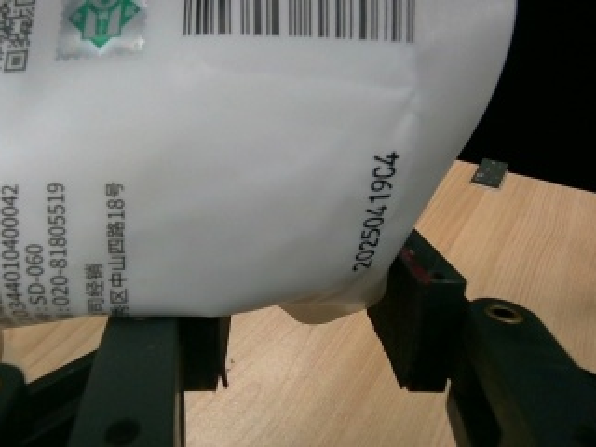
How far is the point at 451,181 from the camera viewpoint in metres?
0.34

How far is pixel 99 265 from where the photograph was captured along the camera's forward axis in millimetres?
59

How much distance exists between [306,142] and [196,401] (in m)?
0.15

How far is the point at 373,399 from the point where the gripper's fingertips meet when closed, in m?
0.10

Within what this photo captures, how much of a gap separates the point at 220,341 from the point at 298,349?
0.449 ft

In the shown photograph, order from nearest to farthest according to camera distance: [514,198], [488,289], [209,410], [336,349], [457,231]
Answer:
[209,410] < [336,349] < [488,289] < [457,231] < [514,198]

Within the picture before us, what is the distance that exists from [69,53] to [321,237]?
0.153 feet

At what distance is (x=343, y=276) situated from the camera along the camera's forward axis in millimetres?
71

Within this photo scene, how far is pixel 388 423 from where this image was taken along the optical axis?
0.566ft

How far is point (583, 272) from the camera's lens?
0.26 meters

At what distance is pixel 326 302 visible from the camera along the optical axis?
0.254 ft

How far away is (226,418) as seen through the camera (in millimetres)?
170

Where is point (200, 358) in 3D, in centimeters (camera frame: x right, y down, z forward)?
(-1.7, 2.4, 7.0)

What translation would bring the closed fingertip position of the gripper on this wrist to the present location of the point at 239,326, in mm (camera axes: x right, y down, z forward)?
(-30, 47, 97)

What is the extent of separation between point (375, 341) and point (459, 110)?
16.2 cm

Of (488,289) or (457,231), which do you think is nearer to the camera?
(488,289)

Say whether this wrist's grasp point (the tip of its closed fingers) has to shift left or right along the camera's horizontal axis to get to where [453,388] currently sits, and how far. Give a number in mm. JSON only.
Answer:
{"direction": "right", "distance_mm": 30}

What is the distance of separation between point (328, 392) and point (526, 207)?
21.6 centimetres

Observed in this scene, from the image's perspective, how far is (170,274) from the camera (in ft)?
0.20

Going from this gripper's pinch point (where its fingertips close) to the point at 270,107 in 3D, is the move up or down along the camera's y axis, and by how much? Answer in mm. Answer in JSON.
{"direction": "up", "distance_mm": 24}

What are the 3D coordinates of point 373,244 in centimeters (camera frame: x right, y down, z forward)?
(1.2, 0.4, 6.9)

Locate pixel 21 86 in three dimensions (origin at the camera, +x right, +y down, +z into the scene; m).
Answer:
(-0.041, -0.020, 0.055)

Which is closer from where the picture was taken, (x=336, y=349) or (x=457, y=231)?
(x=336, y=349)

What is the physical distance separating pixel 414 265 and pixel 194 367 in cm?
4.4

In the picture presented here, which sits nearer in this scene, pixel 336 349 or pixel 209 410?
pixel 209 410

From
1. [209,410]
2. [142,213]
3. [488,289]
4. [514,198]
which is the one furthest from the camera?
[514,198]

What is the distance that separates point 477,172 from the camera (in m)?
0.35
